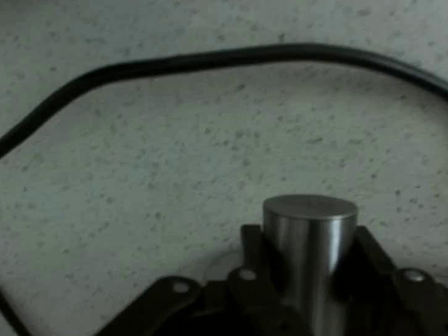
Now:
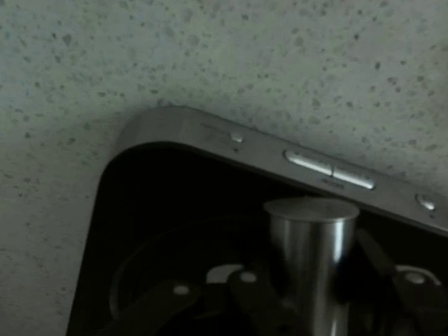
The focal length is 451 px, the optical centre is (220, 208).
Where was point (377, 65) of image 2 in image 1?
[397, 192]
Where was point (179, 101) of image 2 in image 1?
hidden
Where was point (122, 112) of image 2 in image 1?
[204, 258]
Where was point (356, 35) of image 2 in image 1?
[373, 175]
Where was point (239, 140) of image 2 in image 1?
hidden
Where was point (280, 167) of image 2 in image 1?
hidden
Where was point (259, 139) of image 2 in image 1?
hidden
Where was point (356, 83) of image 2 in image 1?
[384, 208]
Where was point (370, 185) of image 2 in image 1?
hidden
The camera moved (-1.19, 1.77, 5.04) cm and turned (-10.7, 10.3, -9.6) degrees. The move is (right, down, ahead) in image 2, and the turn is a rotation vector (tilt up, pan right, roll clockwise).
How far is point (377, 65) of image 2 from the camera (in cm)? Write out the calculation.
In image 1: (397, 192)
Lens distortion: small
Without the rotation = (397, 192) rotated by (10.7, -10.3, 9.6) degrees = (318, 132)
Parallax in y = 132 - 65 = 67 px
Pixels from centre = 132 - 208 = -76 px
Depth = (focal length * move down - pixels from centre * move ahead) / parallax = (451 * 1.77 - (-76) * 5.04) / 67 = (798.27 - (-383.04)) / 67 = 1181.31 / 67 = 17.6 cm
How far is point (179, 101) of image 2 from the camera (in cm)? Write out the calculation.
In image 1: hidden, so can't triangulate
Depth by eye ≈ 19.2 cm
